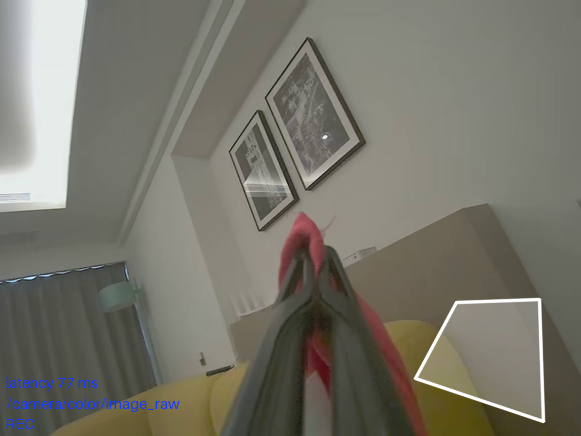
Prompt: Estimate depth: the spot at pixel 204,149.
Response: 2.30 m.

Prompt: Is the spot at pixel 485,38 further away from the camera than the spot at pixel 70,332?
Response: No.

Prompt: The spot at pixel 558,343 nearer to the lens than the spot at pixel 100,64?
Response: Yes.

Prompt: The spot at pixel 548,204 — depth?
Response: Somewhere near 0.82 m.

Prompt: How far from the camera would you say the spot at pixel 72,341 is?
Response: Depth: 2.87 m.

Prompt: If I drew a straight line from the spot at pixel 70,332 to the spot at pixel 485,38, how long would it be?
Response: Estimated: 3.79 m.

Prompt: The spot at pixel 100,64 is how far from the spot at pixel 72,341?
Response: 2.56 m or so.

